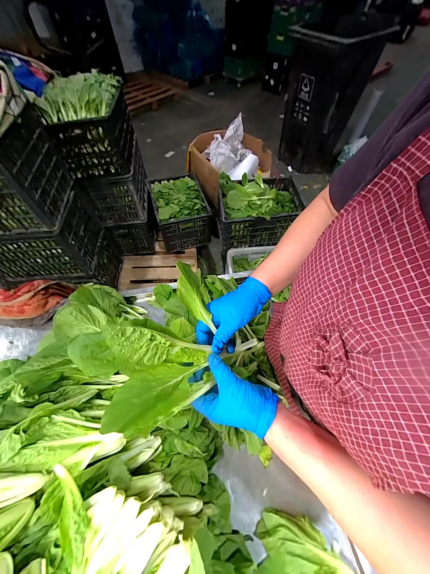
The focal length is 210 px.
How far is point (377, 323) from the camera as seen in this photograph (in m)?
0.174

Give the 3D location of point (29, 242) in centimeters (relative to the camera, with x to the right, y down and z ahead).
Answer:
(-75.1, -18.0, 85.7)

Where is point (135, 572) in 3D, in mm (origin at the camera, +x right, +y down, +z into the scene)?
(-84, 299, 222)

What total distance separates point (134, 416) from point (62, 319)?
27.2cm

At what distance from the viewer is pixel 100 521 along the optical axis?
0.229 metres

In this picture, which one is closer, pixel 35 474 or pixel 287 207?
pixel 35 474

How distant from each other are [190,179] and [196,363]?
1.408 m

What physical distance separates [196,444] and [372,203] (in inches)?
17.37

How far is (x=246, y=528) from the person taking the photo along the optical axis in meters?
0.353

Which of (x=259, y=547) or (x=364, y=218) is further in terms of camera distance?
(x=259, y=547)

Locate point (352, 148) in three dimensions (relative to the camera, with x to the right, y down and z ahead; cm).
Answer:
(116.9, -117.6, 180.2)

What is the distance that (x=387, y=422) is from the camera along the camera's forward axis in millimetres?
164

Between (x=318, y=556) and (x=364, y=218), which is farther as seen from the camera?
(x=318, y=556)

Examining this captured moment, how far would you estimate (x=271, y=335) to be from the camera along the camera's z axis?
43.3cm

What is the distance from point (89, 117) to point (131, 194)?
33.7 centimetres

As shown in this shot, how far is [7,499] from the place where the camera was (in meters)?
0.238

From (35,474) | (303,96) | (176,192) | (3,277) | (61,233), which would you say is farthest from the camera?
(303,96)

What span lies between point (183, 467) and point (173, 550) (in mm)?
104

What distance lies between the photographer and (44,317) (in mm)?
523

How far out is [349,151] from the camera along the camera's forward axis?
177.8 centimetres

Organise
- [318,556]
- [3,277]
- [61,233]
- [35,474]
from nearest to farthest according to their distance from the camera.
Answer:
[35,474], [318,556], [61,233], [3,277]

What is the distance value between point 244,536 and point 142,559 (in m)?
0.209

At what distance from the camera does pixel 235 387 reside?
29.6cm
